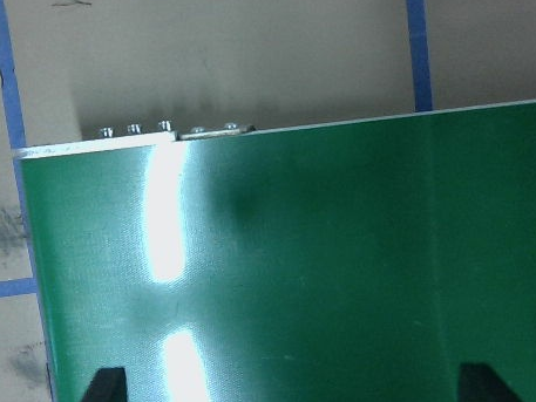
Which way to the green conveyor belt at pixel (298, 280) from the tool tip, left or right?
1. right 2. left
1. right
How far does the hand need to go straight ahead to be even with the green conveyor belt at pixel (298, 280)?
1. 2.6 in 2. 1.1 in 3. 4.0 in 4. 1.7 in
3. 4.0 in
